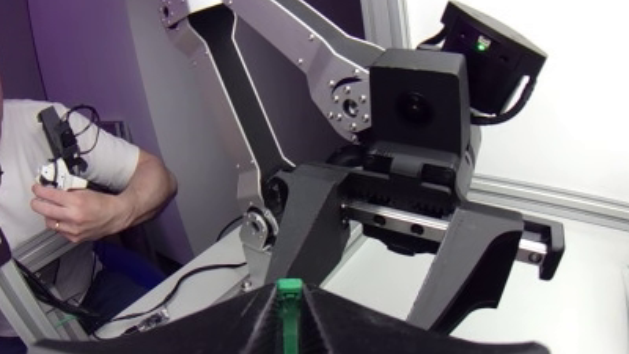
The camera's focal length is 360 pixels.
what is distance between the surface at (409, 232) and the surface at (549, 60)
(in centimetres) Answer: 53.8
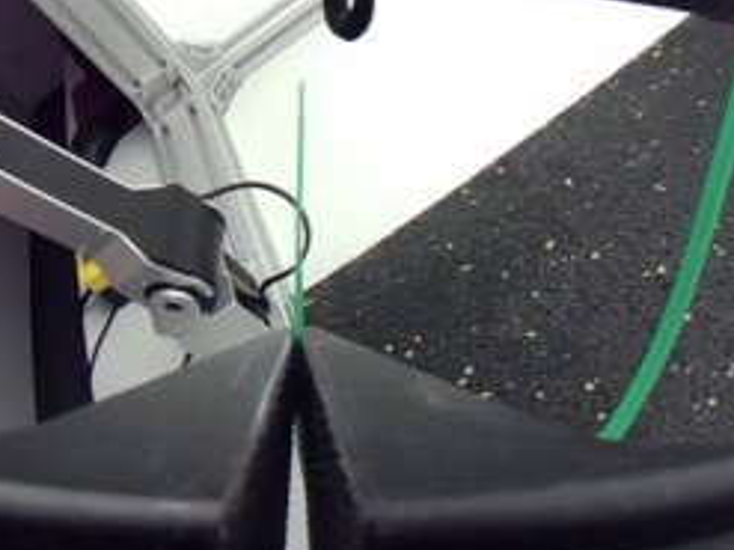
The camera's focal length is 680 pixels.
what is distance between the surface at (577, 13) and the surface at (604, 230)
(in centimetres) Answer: 25.0
